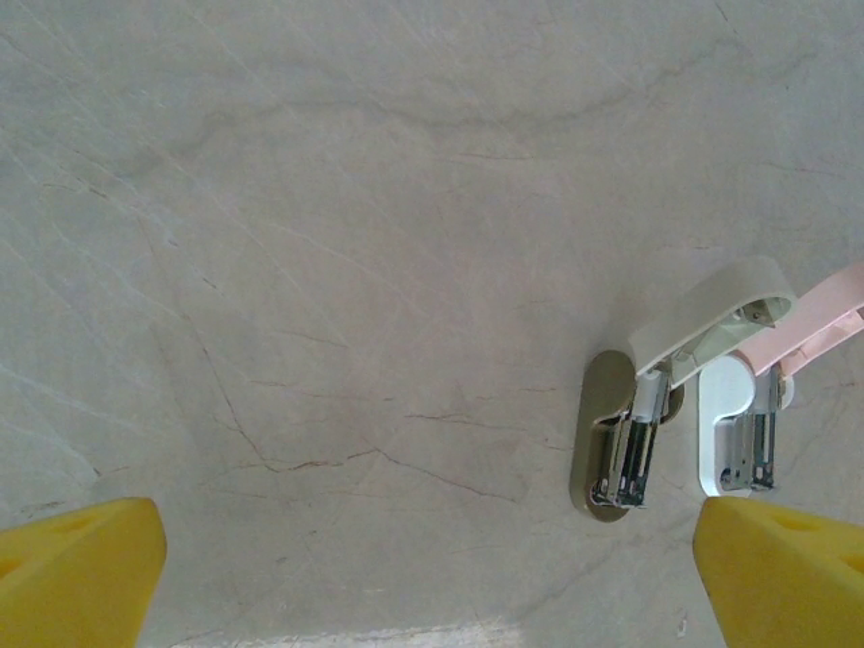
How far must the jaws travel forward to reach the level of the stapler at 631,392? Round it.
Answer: about 0.09 m
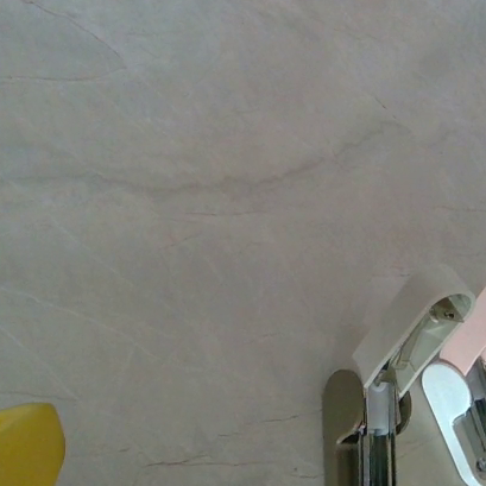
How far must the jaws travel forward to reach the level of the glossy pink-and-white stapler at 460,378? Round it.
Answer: about 0.10 m
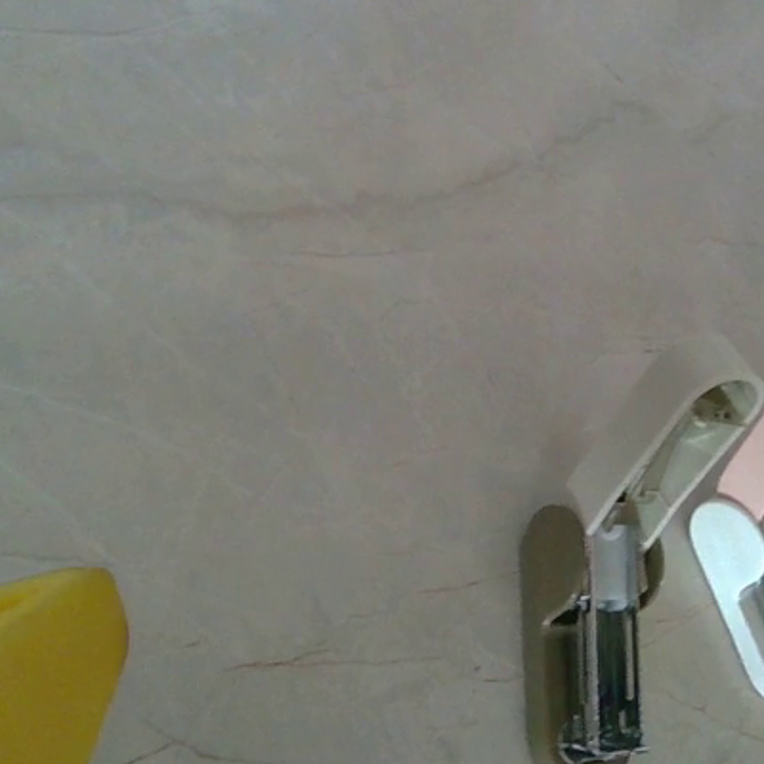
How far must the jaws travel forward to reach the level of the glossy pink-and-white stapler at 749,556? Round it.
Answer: about 0.09 m
